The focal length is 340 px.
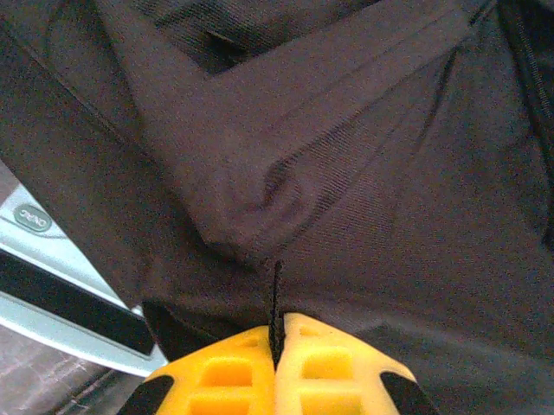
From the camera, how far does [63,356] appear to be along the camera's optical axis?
0.206 m

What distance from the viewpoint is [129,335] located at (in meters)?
0.190

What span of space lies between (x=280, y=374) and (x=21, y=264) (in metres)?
0.179

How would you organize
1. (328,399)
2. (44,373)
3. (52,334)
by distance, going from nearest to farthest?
1. (328,399)
2. (52,334)
3. (44,373)

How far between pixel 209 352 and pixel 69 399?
0.185m

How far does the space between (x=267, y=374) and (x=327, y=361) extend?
0.014 m

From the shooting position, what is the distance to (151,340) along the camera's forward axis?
0.195m

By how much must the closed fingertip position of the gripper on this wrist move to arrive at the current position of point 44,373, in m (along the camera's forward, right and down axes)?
(0.107, -0.137, 0.064)

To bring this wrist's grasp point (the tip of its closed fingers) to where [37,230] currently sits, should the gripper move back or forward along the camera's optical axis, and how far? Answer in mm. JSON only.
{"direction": "forward", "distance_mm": 92}

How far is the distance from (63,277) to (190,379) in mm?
155

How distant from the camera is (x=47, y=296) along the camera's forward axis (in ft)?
0.589

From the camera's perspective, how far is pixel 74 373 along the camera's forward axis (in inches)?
8.15

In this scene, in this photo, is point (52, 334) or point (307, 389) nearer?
point (307, 389)

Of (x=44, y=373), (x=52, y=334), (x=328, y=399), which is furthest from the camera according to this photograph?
(x=44, y=373)

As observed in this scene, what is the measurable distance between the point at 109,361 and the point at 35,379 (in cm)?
6.2

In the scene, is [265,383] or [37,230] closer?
[265,383]

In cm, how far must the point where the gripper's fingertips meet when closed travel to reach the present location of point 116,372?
16.2

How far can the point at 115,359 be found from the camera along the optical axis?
18.0 centimetres

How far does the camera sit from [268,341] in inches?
3.03

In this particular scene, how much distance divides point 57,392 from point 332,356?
8.23 inches

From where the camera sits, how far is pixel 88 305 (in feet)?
0.615

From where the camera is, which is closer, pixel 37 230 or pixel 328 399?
pixel 328 399

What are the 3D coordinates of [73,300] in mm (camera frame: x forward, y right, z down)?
(185, -109, 51)

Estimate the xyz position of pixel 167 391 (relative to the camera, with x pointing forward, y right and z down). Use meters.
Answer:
(0.059, -0.018, 0.032)

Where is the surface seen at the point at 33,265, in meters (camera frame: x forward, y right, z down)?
(0.182, -0.129, 0.031)

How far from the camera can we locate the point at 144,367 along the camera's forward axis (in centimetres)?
18.6
